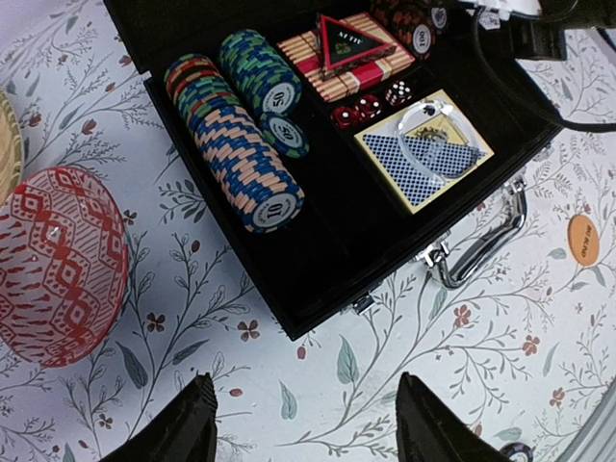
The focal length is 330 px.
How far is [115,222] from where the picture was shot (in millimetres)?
176

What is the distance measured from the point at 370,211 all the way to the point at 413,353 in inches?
3.93

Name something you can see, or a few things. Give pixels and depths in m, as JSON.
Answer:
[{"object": "briefcase", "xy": [327, 261], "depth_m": 0.200}, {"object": "woven ball", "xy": [58, 265], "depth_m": 0.186}, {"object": "card deck", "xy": [423, 155], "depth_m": 0.204}, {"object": "red triangle", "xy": [355, 39], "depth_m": 0.219}]

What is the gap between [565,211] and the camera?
0.237m

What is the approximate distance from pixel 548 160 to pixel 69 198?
395 mm

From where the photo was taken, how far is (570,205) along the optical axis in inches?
9.42

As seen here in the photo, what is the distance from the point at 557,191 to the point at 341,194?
0.214m

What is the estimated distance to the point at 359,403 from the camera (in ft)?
0.623

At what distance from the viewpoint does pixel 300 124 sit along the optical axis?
22.7 centimetres

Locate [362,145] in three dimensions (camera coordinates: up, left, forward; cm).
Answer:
(5.3, -3.7, 20.7)

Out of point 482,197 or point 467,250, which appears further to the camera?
point 467,250

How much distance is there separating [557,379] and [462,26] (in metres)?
0.334

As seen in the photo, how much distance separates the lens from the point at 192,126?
190mm

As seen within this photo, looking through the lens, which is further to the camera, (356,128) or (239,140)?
(356,128)

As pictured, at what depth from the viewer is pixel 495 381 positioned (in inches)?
7.76

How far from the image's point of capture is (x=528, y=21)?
16.0cm

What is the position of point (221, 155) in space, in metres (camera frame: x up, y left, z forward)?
(0.041, 0.047, 0.181)
